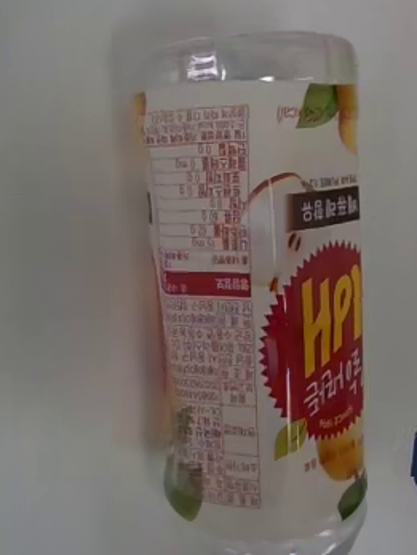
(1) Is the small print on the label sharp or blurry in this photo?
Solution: The small print is blurry and hard to read.
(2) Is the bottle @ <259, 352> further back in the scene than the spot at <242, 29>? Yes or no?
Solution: No
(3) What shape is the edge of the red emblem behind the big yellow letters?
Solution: It has a jagged, zigzag edge like a starburst.
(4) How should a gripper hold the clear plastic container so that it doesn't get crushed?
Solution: Grip its sides gently.
